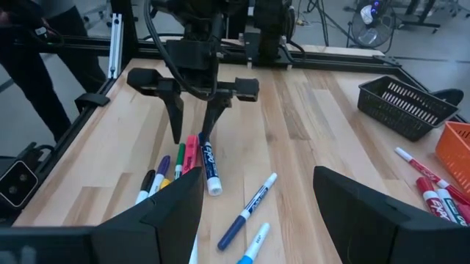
Input: Suppose a haze effect is added that grows stronger toward the top of the picture; which of the blue marker at 236,226 or the red marker at 421,169 looks hazier? Format: JSON
Output: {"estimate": "the red marker"}
Input: If this photo were rotated 90 degrees clockwise, would the blue marker at 236,226 be below or above the red marker at 421,169? Format: JSON
Output: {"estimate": "above"}
Input: Pushing the red marker at 421,169 over toward the blue marker at 236,226: left or right, camera view? Format: JSON
Output: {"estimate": "left"}
Input: Poking the small orange bin at 452,149 so it moves away from the image's vertical centre line: right or left side? Format: JSON
Output: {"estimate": "left"}
Input: A puck slides from the small orange bin at 452,149 horizontally toward the right border of the image. Will it go over the image's central vertical line? Format: JSON
Output: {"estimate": "no"}
